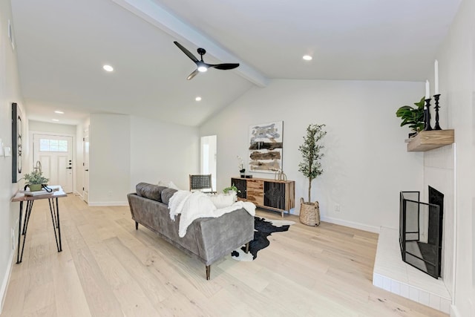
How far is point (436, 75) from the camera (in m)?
1.779
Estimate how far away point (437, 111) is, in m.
1.703
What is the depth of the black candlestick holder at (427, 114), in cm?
183.1
